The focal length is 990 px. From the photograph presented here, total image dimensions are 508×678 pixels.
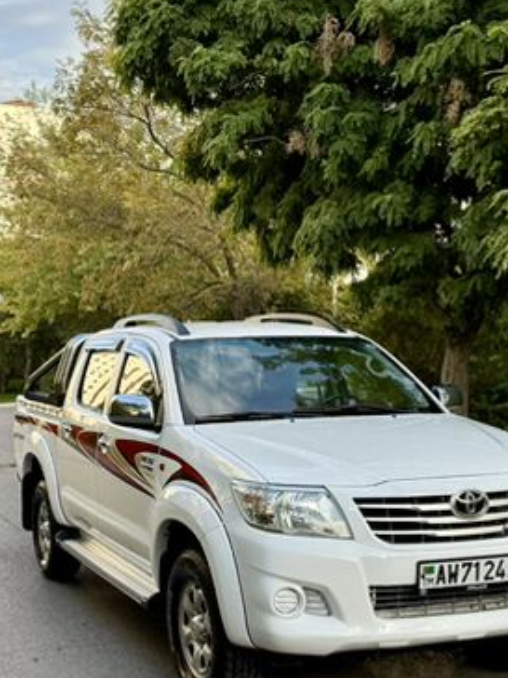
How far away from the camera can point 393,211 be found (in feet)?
34.0

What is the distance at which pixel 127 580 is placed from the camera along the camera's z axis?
5483mm

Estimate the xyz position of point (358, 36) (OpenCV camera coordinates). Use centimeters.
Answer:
(112, -328, 1143)

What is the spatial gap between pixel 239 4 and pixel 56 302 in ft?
67.1

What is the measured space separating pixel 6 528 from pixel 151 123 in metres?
15.2

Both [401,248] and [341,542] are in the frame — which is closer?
[341,542]

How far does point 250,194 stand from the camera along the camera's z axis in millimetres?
12607

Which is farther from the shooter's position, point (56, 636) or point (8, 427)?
point (8, 427)

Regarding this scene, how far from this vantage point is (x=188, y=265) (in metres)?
23.5

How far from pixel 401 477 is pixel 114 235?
20308mm

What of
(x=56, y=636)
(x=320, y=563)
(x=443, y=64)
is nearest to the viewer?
(x=320, y=563)

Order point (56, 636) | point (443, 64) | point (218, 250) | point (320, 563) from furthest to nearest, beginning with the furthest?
point (218, 250) → point (443, 64) → point (56, 636) → point (320, 563)

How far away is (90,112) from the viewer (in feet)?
77.0

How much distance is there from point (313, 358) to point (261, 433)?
1.18 meters

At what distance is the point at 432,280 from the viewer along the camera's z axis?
11.2 meters

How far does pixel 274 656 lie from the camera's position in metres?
4.32

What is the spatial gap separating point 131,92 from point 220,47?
2273 millimetres

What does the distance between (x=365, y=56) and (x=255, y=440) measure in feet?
22.8

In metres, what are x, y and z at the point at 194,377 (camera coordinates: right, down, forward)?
(-0.34, 0.22, 5.64)

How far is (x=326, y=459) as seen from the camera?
14.8ft

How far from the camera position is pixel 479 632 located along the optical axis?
14.0 feet

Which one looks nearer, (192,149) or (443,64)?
(443,64)

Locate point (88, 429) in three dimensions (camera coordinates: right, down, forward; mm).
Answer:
(-1091, 595, 6418)
